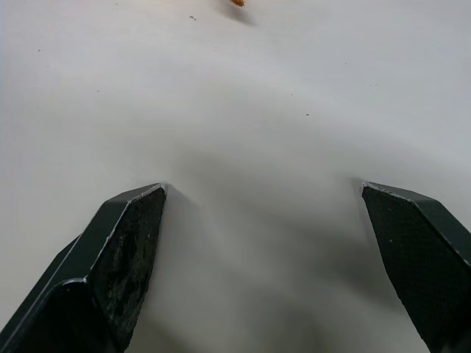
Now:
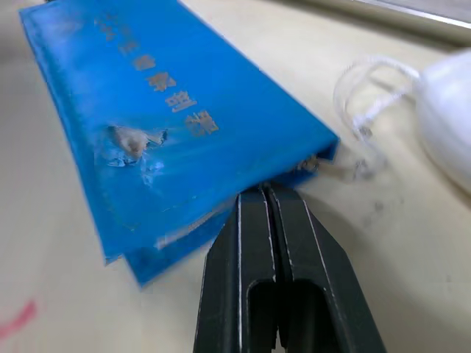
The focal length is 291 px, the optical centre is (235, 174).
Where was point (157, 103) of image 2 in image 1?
out of view
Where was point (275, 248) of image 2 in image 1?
on the gripper
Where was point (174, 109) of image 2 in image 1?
out of view
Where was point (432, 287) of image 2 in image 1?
[120, 25]
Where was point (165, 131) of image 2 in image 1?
out of view
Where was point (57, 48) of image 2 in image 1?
out of view
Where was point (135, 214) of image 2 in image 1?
out of view
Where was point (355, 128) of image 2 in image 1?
out of view
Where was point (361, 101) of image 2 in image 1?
out of view
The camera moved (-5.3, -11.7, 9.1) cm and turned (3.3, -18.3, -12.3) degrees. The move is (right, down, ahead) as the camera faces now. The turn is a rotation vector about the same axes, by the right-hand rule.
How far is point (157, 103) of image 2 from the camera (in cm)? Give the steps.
Same point in image 1: out of view, so can't triangulate
Estimated depth ≈ 11.9 cm
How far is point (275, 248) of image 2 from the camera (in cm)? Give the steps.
Same point in image 1: it moves with the camera, so can't triangulate
Estimated depth ≈ 6.5 cm
